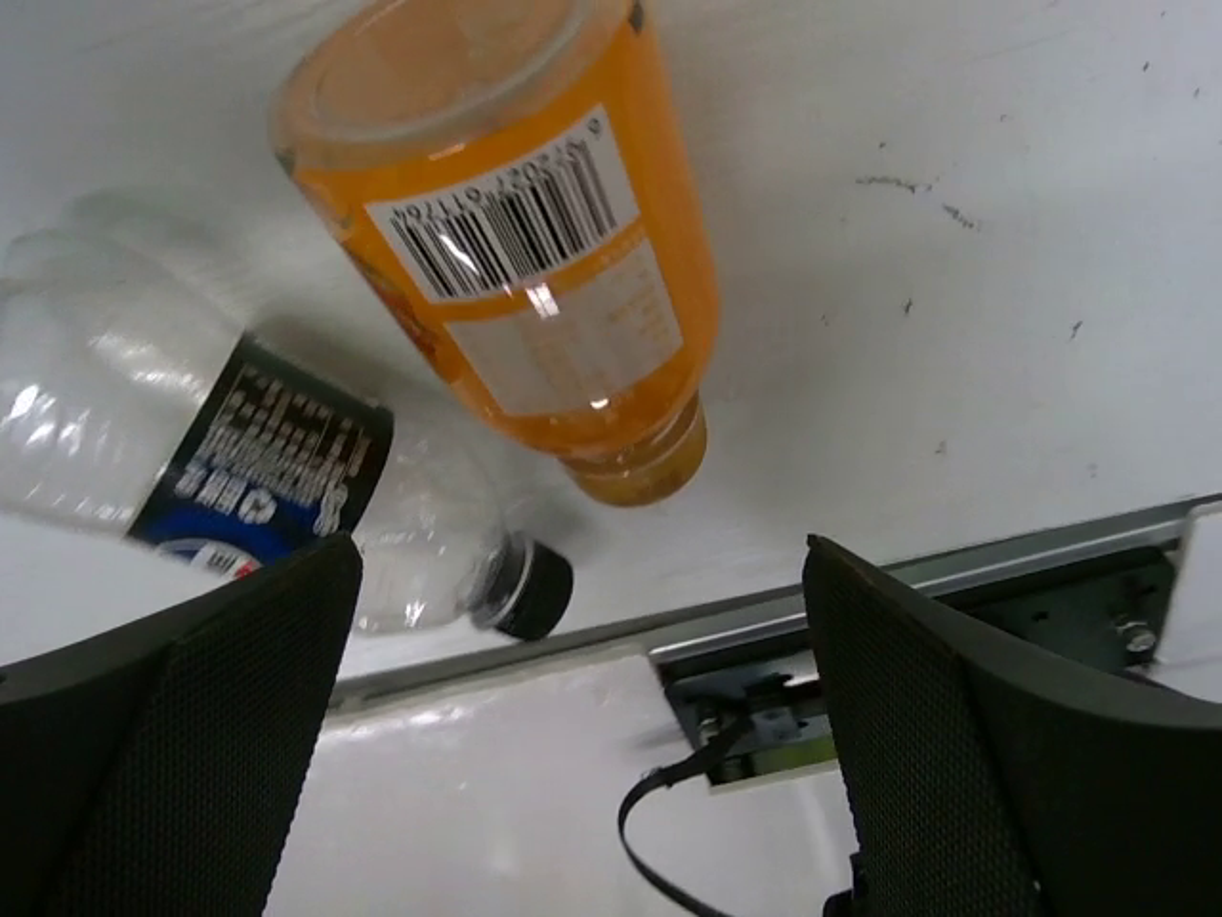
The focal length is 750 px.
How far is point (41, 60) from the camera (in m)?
0.15
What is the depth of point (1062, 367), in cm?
21.9
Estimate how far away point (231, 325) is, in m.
0.17
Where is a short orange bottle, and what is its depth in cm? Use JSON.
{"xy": [485, 148], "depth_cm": 9.8}
